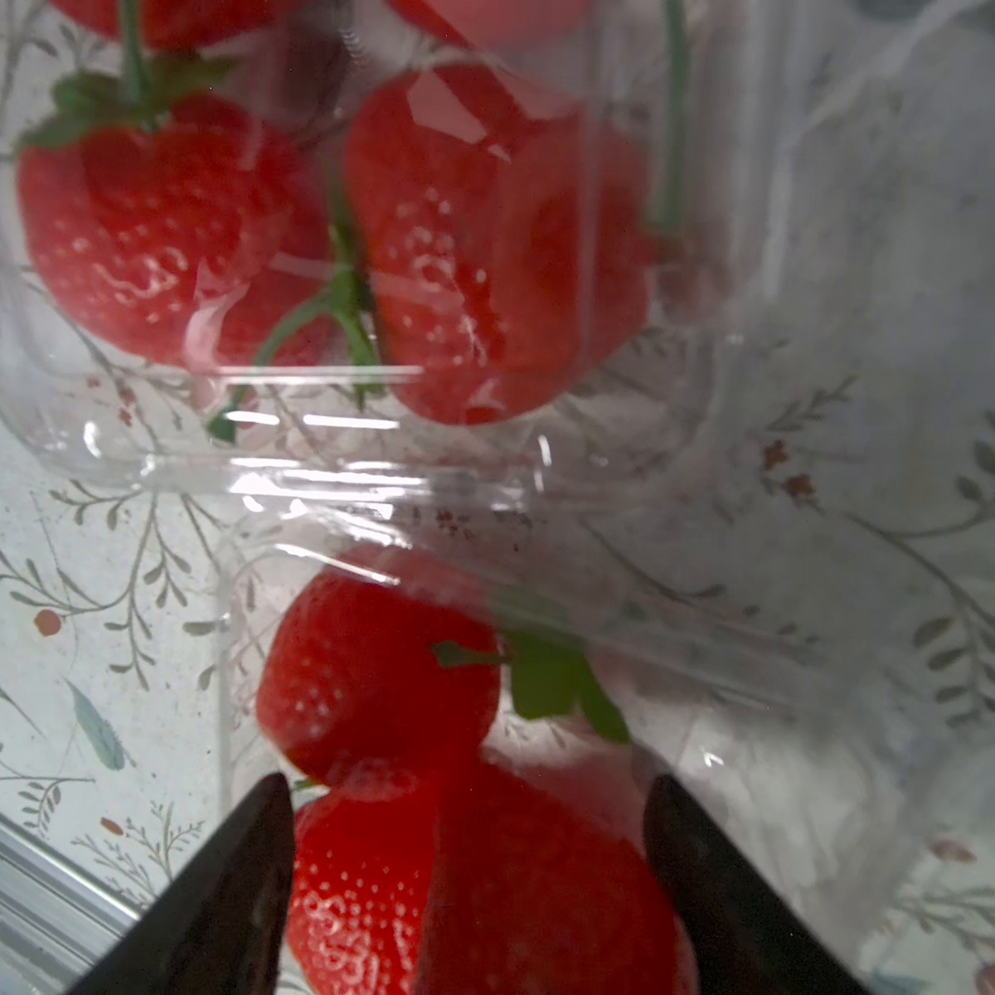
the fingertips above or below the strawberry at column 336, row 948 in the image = above
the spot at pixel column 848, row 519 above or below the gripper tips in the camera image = above
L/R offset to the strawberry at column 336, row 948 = 2.4 cm left
